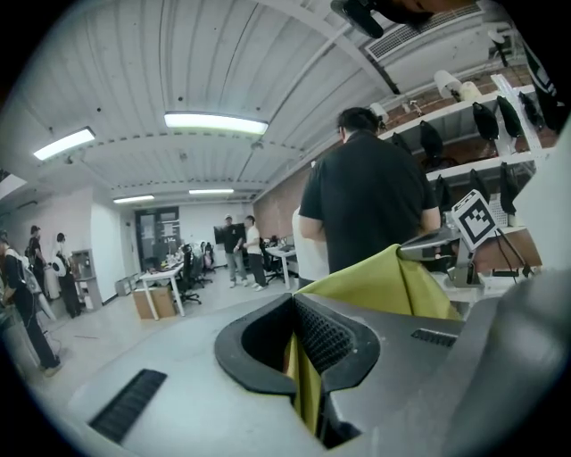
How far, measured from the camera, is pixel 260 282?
2.73 metres

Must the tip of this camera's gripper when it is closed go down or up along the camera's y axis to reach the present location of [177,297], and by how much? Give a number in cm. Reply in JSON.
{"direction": "down", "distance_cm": 103.8}

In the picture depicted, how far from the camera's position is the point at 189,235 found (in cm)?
415.2

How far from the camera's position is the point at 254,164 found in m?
3.10

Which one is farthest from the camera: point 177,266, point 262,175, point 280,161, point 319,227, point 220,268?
point 220,268

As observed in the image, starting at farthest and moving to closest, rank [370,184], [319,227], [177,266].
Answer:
[177,266]
[319,227]
[370,184]

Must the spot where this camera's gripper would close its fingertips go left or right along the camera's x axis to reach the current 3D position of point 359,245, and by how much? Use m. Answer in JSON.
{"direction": "right", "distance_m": 0.234}

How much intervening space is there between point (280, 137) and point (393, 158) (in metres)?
2.37

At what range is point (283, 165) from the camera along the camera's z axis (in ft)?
10.98

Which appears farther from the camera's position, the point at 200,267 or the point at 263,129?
the point at 200,267

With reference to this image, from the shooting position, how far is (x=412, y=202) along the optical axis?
1.199 ft

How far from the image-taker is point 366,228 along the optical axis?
41.6 centimetres

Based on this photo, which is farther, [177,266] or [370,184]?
[177,266]

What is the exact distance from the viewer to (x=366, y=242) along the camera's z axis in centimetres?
42.1

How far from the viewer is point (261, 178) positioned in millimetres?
4033

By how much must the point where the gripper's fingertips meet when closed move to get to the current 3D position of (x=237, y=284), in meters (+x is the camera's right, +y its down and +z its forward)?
(-1.291, 1.338, 2.946)

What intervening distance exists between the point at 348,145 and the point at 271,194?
146.01 inches

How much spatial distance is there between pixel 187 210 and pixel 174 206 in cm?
53.1

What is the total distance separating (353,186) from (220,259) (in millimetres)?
5318

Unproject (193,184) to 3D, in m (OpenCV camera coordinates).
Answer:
(-2.737, -1.237, 3.242)

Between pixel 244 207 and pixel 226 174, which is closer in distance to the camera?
pixel 226 174

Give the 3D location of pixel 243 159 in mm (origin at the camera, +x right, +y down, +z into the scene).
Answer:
(-1054, -1550, 2758)

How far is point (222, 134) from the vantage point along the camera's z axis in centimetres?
182.6

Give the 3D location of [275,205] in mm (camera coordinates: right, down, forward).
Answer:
(-429, -652, 3900)

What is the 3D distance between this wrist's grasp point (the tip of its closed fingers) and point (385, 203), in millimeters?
435

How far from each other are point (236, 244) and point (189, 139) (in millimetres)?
2253

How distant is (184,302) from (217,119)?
3.11 metres
